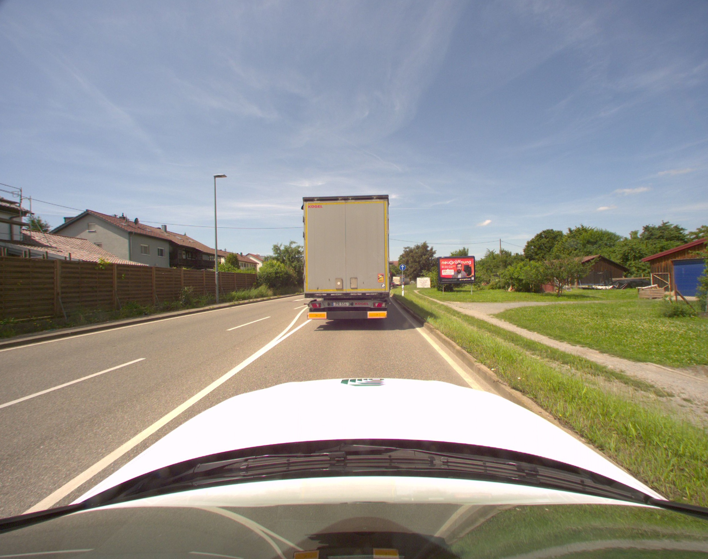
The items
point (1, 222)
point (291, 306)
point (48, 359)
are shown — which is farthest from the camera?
point (1, 222)

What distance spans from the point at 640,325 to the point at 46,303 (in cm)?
1921

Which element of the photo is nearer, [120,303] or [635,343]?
[635,343]

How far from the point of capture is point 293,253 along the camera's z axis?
32.4 metres

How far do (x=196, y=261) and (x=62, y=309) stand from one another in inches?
1462

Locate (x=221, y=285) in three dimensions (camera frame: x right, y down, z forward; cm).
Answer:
(-932, 53, 1792)

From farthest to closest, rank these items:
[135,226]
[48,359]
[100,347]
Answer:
[135,226], [100,347], [48,359]

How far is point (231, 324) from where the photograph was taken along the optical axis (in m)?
9.32

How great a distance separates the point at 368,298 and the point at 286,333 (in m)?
3.66

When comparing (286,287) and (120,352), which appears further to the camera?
(286,287)

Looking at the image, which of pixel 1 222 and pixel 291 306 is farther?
pixel 1 222

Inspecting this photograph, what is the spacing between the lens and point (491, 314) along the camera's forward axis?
44.2 feet

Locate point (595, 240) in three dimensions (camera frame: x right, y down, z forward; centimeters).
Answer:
(4252, -665, 4754)

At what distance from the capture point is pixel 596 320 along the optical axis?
9997 mm

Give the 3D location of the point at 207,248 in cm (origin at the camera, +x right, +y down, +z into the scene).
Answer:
(-2696, -514, 4725)

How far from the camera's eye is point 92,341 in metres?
6.80

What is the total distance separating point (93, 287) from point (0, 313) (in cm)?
252

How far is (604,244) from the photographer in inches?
1847

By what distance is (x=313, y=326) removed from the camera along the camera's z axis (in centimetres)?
854

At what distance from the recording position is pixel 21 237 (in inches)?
795

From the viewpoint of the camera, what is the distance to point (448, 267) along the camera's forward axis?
91.3ft

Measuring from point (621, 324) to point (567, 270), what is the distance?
1816 centimetres

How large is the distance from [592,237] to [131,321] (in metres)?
64.2
